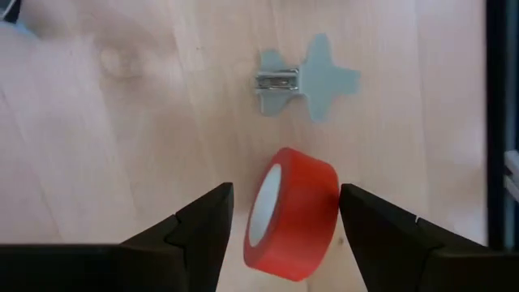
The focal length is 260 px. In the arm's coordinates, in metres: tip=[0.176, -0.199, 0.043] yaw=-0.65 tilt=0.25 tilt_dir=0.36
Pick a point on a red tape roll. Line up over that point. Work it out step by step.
Red tape roll: at (293, 216)
Going straight down, the gripper lands at: (286, 194)
Offset right in the picture ≈ 0.002 m
Offset up in the picture ≈ -0.007 m
Picture right, in the arm's axes = (cos(yaw), sin(yaw)) = (cos(-0.65), sin(-0.65)) = (0.796, -0.605)
Picture up, in the arm's axes = (-sin(yaw), cos(yaw)) = (0.605, 0.796)
Move = offset right × picture right + offset up × picture up = 0.002 × (0.796, -0.605) + (-0.007) × (0.605, 0.796) = (-0.003, -0.007) m
New position = tip + move = (0.176, -0.199) + (-0.003, -0.007) = (0.173, -0.206) m
Length of the move = √((-0.003)² + (-0.007)²) = 0.008 m
Already lined up (within 0.02 m)? 0.008 < 0.02, so yes
